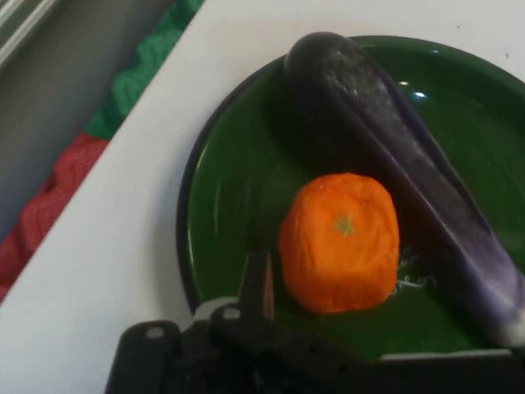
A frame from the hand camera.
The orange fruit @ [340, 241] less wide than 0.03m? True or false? False
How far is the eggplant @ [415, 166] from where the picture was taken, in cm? 28.8cm
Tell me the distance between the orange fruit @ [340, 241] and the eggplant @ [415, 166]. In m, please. 0.060m
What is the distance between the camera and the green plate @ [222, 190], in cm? 30.0cm
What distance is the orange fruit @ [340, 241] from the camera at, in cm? 25.7cm
